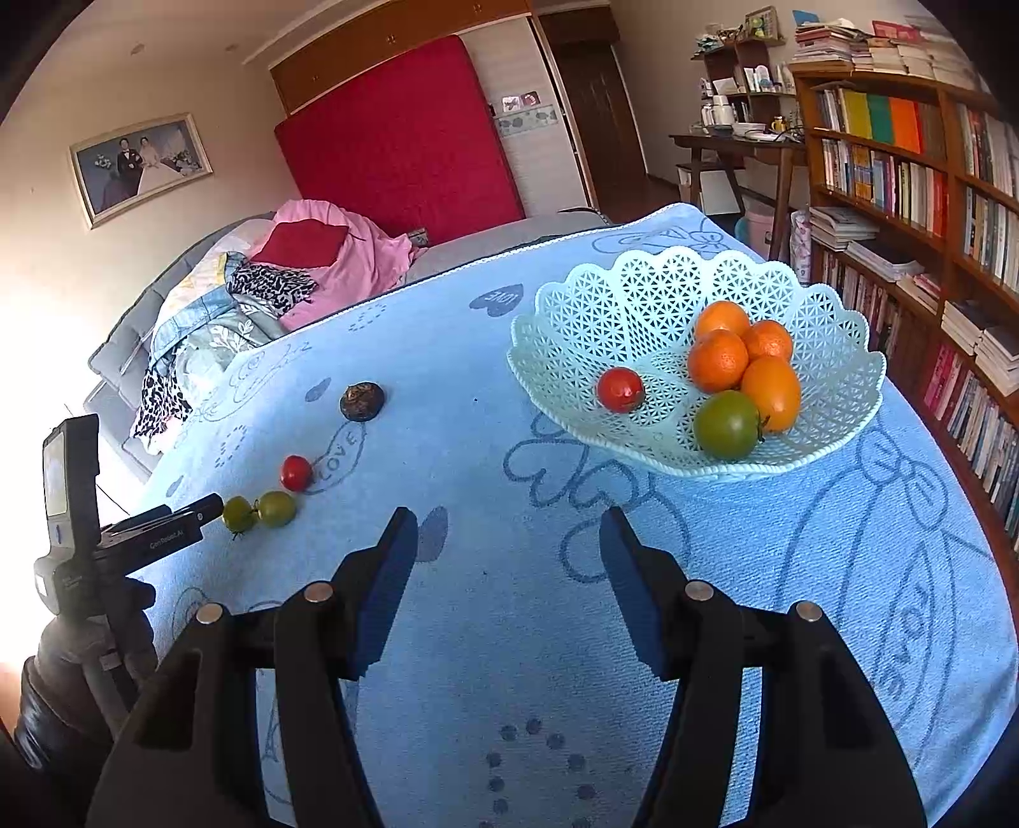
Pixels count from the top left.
I'm about to grab the red tomato at column 621, row 389. How wide is it (metres)? Just about 0.028m.
For the green fruit at column 726, row 423 and the red tomato at column 621, row 389, which is farther from the camera? It's the red tomato.
Checking: how far is the lattice basket from my camera right now (metres)? 0.273m.
